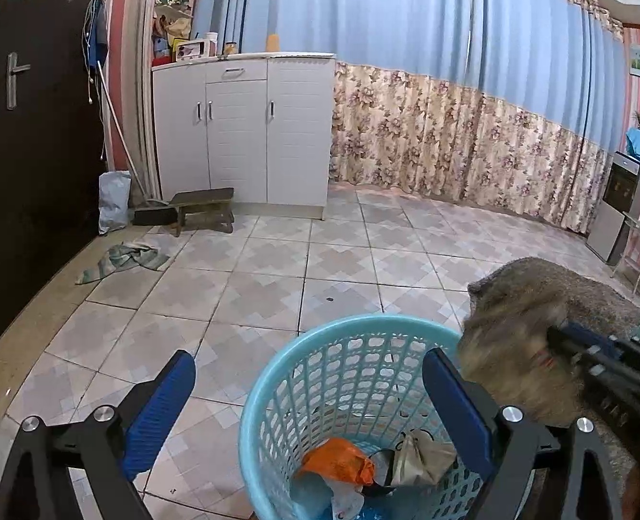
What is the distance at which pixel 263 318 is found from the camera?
1001mm

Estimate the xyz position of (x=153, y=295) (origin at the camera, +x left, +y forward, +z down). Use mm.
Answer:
(652, 1037, 134)

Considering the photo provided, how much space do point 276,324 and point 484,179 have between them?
210.1cm

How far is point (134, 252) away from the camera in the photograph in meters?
1.24

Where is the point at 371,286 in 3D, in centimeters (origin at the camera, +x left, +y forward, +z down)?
(-21.2, 121.6, 10.7)

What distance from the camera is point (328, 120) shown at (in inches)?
55.99

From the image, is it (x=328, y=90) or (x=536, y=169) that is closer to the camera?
(x=328, y=90)

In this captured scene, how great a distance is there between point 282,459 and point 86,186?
169.6cm

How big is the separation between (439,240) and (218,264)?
1.22 metres

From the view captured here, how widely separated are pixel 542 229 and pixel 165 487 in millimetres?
3057

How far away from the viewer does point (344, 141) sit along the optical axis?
2064mm

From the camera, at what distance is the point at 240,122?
1.40 metres

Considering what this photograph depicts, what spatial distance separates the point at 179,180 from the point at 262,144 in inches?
21.13

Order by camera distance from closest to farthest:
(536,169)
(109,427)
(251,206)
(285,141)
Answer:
1. (109,427)
2. (285,141)
3. (251,206)
4. (536,169)

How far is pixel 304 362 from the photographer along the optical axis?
0.876 feet

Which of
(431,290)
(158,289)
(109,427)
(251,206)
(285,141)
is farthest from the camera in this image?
(251,206)

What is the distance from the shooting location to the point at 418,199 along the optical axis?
2208 millimetres

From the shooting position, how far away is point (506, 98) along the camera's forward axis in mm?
1745

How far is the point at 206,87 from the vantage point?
1286mm

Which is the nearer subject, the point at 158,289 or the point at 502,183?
the point at 158,289

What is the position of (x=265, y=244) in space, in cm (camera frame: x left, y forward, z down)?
(26.4, 142.9, -7.7)

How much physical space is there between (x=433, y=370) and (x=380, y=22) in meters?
2.25
